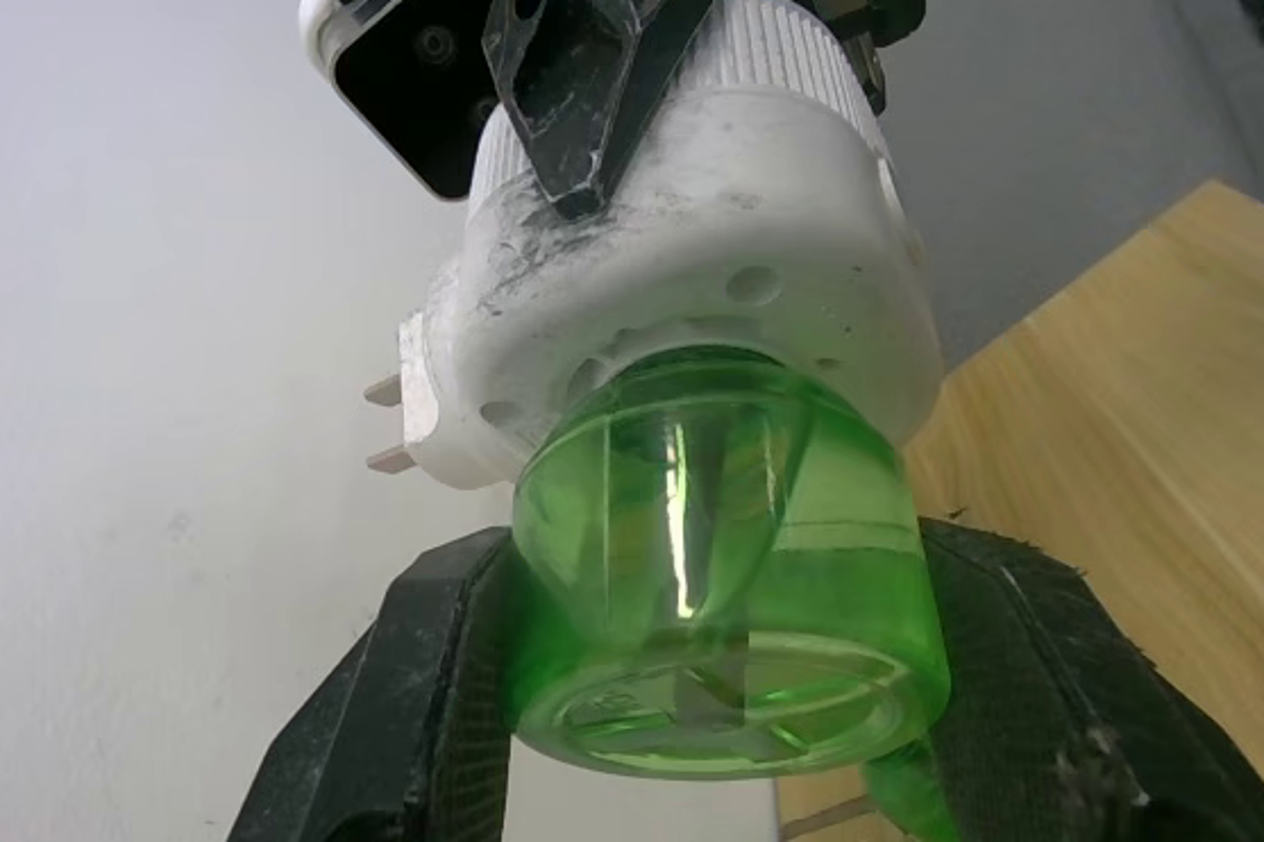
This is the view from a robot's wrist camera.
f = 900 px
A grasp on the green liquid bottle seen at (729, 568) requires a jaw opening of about 3.7 cm.
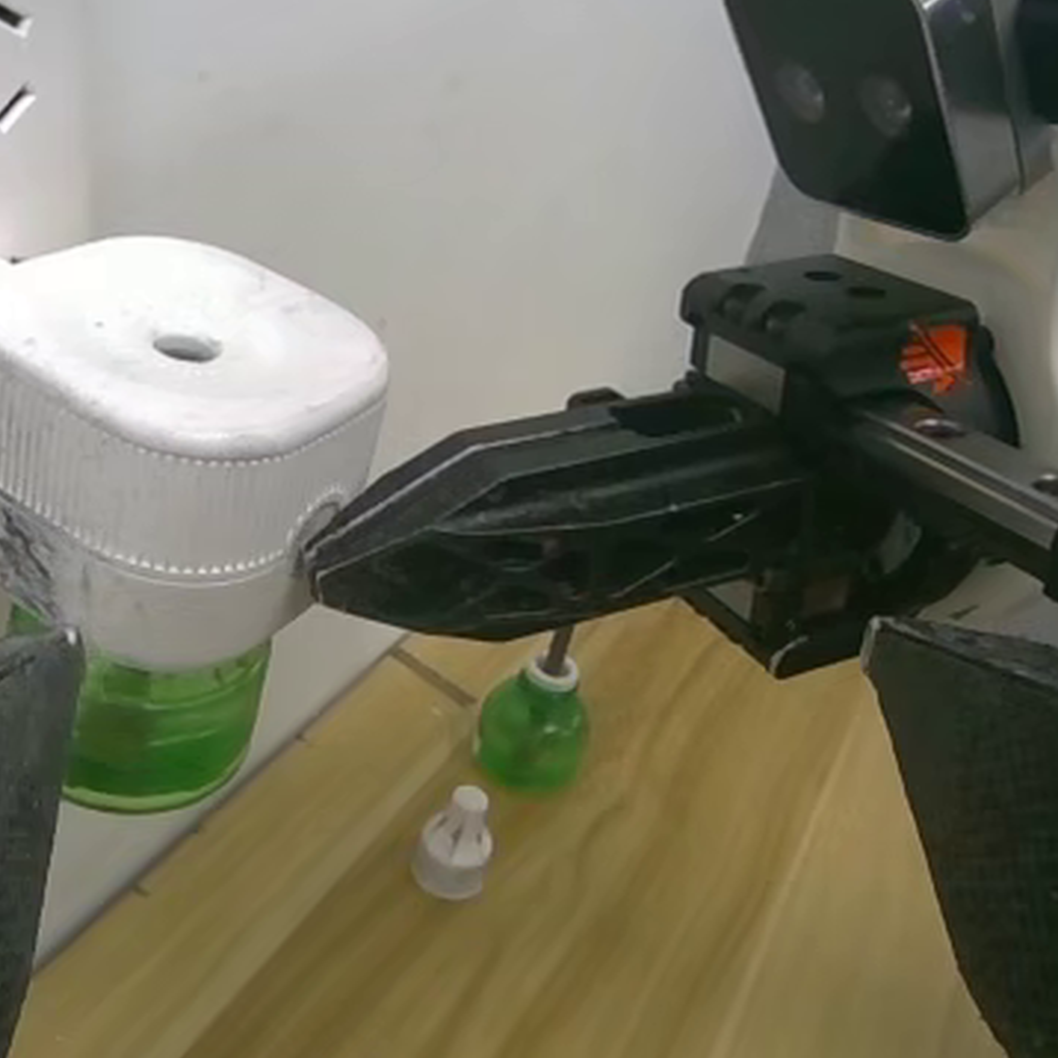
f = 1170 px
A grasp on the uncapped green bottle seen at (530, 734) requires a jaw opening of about 4.0 cm.
